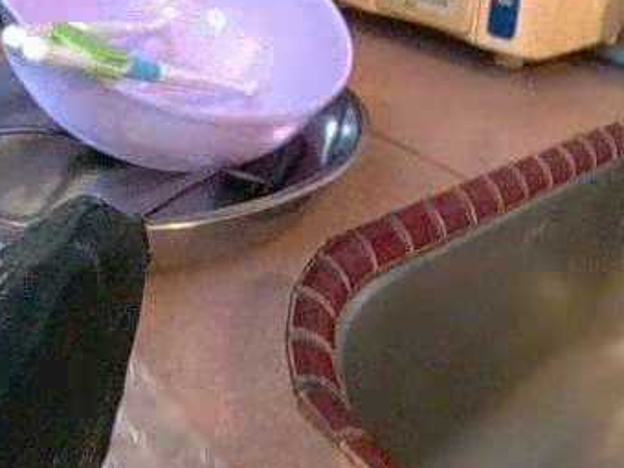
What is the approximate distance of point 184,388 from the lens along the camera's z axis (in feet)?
0.686

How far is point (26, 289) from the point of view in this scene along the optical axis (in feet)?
0.237

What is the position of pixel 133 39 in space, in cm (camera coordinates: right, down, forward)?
(-8.0, -8.8, 32.5)

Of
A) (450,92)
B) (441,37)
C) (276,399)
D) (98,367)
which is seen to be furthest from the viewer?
(441,37)

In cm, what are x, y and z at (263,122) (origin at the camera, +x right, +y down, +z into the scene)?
(-1.8, -4.2, 26.9)

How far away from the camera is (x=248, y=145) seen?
0.279m

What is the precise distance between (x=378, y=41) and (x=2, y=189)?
0.275 metres

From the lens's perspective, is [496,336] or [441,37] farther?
[441,37]

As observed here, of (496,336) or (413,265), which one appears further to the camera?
(496,336)

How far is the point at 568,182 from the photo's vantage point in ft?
1.157

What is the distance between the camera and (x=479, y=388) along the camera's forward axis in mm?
365

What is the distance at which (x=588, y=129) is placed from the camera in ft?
1.254

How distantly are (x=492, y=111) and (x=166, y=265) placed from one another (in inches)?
8.60

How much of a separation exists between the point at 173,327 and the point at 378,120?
0.183 meters

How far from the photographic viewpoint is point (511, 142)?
14.24 inches

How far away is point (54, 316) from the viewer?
0.234ft

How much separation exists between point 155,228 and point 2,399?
0.538 ft

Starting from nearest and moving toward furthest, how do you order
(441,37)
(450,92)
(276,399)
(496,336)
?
(276,399), (496,336), (450,92), (441,37)

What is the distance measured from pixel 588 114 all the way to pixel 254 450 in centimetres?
29.1

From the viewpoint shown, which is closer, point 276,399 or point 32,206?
point 276,399

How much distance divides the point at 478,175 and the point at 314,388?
0.517 feet

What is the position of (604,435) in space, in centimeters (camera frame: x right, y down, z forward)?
(15.4, 10.5, 39.0)

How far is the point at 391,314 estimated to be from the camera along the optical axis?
11.27 inches
